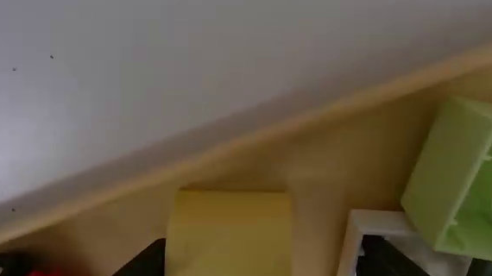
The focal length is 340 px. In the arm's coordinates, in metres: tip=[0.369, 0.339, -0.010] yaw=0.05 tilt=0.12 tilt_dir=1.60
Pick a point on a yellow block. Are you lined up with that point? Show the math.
Yellow block: at (230, 246)
Spot straight below the gripper: (266, 254)
Gap right in the picture ≈ -0.008 m
Gap up in the picture ≈ 0.016 m
Picture right, in the arm's axes = (cos(yaw), sin(yaw)) = (cos(0.05), sin(0.05)) = (0.999, 0.050)
Picture up, in the arm's axes = (-sin(yaw), cos(yaw)) = (-0.050, 0.999)
Move = gap right · picture right + gap up · picture up = -0.008 · (0.999, 0.050) + 0.016 · (-0.050, 0.999) = (-0.009, 0.016) m
New position = tip + move = (0.369, 0.339) + (-0.009, 0.016) = (0.360, 0.355) m
Distance to move = √((-0.009)² + 0.016²) = 0.018 m
Lined up (within 0.02 m)? 0.018 < 0.02, so yes
